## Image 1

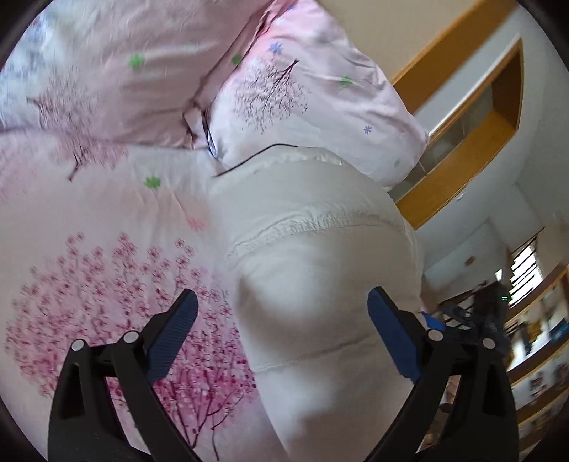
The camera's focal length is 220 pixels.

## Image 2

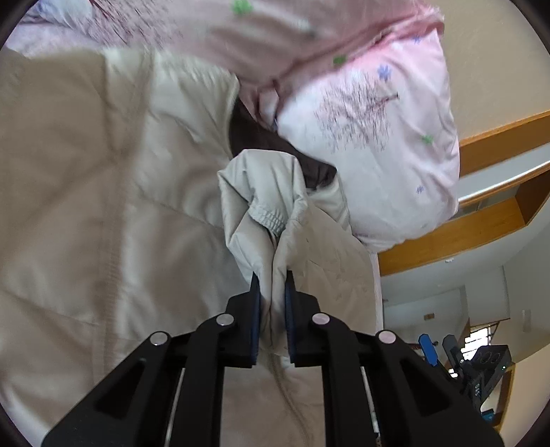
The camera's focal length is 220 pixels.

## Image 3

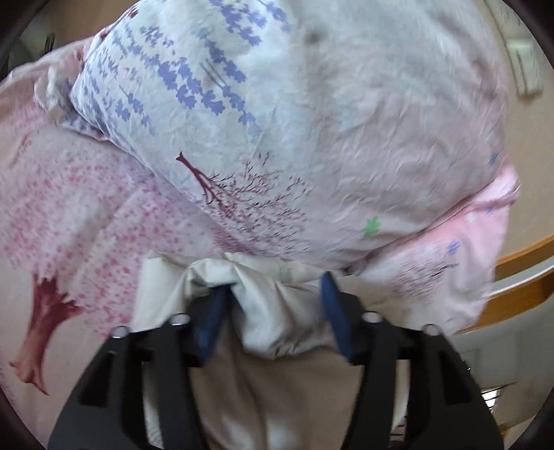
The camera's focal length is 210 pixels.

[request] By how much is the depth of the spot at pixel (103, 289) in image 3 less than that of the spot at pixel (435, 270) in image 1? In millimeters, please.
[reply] 2752 mm
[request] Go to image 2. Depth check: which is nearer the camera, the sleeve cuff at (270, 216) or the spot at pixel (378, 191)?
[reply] the sleeve cuff at (270, 216)
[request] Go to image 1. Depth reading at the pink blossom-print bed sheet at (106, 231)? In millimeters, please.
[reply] 158 mm
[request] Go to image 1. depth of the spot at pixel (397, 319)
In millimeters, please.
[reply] 77 mm
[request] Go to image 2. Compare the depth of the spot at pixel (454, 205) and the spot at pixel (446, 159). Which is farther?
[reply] the spot at pixel (454, 205)
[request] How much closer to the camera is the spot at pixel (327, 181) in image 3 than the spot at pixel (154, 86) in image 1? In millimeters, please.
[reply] 52 mm
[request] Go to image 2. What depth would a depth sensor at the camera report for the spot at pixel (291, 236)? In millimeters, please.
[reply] 125 mm
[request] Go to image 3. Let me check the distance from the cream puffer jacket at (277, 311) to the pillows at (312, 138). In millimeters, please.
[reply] 100 mm
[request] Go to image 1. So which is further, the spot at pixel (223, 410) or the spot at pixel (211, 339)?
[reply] the spot at pixel (211, 339)
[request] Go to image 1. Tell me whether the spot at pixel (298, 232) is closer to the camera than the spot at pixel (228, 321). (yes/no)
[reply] yes
